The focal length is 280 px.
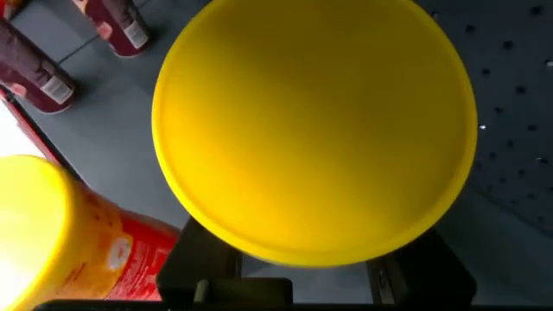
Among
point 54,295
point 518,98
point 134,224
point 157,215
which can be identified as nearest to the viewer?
point 54,295

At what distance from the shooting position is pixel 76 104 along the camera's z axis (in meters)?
0.418

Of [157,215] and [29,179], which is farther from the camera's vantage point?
[157,215]

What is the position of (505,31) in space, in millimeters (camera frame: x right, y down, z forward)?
(147, -80, 185)

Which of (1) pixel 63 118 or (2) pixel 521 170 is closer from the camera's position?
(2) pixel 521 170

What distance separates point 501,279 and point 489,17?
234 millimetres

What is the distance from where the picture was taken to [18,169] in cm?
11.8

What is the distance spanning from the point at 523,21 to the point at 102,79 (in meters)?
0.491

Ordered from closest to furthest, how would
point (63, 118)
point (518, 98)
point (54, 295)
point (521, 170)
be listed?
1. point (54, 295)
2. point (518, 98)
3. point (521, 170)
4. point (63, 118)

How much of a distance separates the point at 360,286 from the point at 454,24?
236 millimetres

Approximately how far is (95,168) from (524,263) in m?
0.482

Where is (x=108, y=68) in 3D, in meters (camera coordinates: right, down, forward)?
(-0.260, -0.135, 0.445)

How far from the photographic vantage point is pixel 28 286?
9.8 cm

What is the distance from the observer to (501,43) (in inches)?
7.53

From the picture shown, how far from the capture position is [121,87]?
42.6cm

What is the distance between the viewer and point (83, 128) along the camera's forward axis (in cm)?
39.6

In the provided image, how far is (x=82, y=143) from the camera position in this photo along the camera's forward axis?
15.15 inches

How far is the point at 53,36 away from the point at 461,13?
0.603 metres

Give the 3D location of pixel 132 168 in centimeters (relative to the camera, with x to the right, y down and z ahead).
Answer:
(-18.1, 1.6, 36.1)

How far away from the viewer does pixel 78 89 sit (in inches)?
16.59

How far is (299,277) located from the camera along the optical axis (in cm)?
28.4

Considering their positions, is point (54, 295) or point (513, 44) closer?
point (54, 295)

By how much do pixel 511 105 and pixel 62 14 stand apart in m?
0.680
